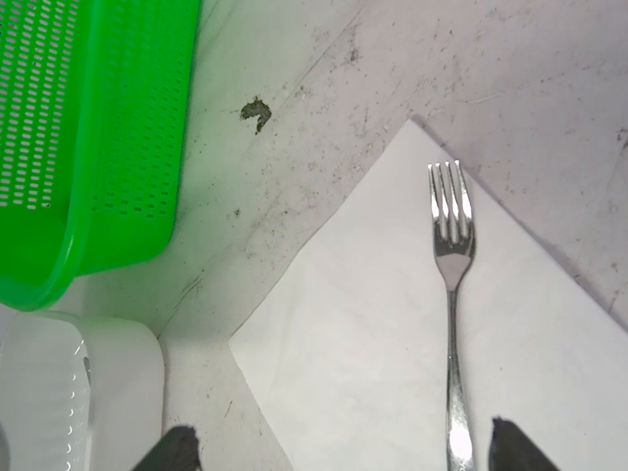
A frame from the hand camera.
**Question:** I need the distance from the fingertips to the thin white paper napkin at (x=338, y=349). No need to be exact.
**Answer:** roughly 16 cm

**Question:** Where's the silver fork relative to the claw, left or right?
**Answer:** right

**Question:** Approach-axis distance from fingertips to the silver fork, please. No need to be exact.
**Answer:** roughly 15 cm

